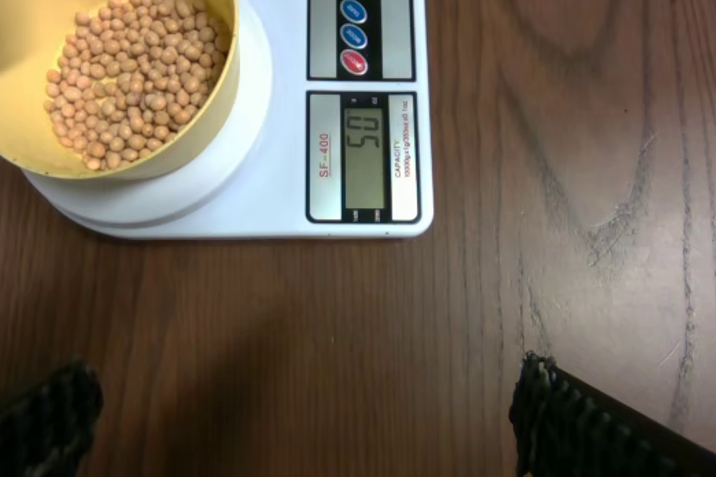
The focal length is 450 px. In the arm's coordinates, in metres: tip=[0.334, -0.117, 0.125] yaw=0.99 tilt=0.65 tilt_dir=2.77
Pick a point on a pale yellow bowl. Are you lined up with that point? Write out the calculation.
Pale yellow bowl: pixel (14, 25)
Where the gripper would land if lowered vertically: (346, 346)
Offset right in the picture: about -0.141 m
Offset up in the picture: about 0.140 m
Picture right, in the arm's axes = (cos(yaw), sin(yaw)) = (cos(0.99), sin(0.99)) = (0.549, 0.836)
Picture up, in the arm's axes = (-sin(yaw), cos(yaw)) = (-0.836, 0.549)
Move = offset right * picture right + offset up * picture up = -0.141 * (0.549, 0.836) + 0.140 * (-0.836, 0.549) = (-0.194, -0.041) m
Goal = tip + move = (0.334, -0.117) + (-0.194, -0.041) = (0.140, -0.158) m
Length of the move = sqrt((-0.194)^2 + (-0.041)^2) = 0.198 m
Lined up (within 0.02 m)? 0.198 >= 0.02, so no
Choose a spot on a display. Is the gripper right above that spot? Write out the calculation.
Display: pixel (365, 139)
Where the gripper would land if lowered vertically: (346, 346)
Offset right in the picture: about 0.011 m
Offset up in the picture: about 0.099 m
Picture right, in the arm's axes = (cos(yaw), sin(yaw)) = (cos(0.99), sin(0.99)) = (0.549, 0.836)
Picture up, in the arm's axes = (-sin(yaw), cos(yaw)) = (-0.836, 0.549)
Move = offset right * picture right + offset up * picture up = 0.011 * (0.549, 0.836) + 0.099 * (-0.836, 0.549) = (-0.077, 0.064) m
Goal = tip + move = (0.334, -0.117) + (-0.077, 0.064) = (0.257, -0.053) m
Length of the move = sqrt((-0.077)^2 + 0.064^2) = 0.100 m
Lined up (within 0.02 m)? 0.100 >= 0.02, so no
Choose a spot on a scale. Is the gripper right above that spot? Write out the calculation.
Scale: pixel (310, 169)
Where the gripper would land if lowered vertically: (346, 346)
Offset right in the picture: about -0.016 m
Offset up in the picture: about 0.084 m
Picture right, in the arm's axes = (cos(yaw), sin(yaw)) = (cos(0.99), sin(0.99)) = (0.549, 0.836)
Picture up, in the arm's axes = (-sin(yaw), cos(yaw)) = (-0.836, 0.549)
Move = offset right * picture right + offset up * picture up = -0.016 * (0.549, 0.836) + 0.084 * (-0.836, 0.549) = (-0.079, 0.033) m
Goal = tip + move = (0.334, -0.117) + (-0.079, 0.033) = (0.255, -0.084) m
Length of the move = sqrt((-0.079)^2 + 0.033^2) = 0.086 m
Lined up (within 0.02 m)? 0.086 >= 0.02, so no
